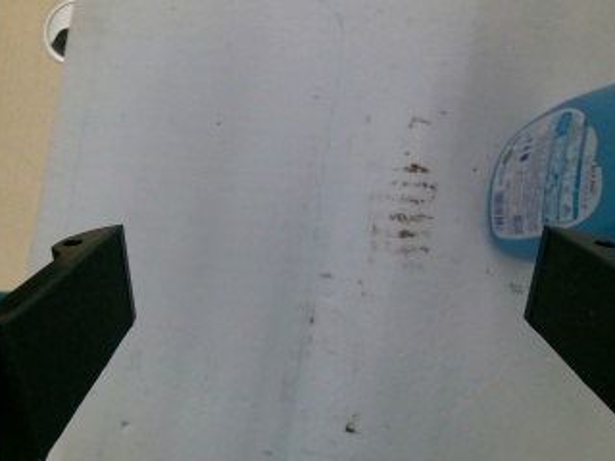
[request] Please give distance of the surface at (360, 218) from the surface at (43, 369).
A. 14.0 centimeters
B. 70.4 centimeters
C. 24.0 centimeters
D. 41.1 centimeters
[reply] C. 24.0 centimeters
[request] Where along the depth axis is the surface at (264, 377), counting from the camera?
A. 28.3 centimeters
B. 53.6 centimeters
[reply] A. 28.3 centimeters
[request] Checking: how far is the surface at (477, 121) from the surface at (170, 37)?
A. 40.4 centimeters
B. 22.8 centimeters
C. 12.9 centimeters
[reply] B. 22.8 centimeters
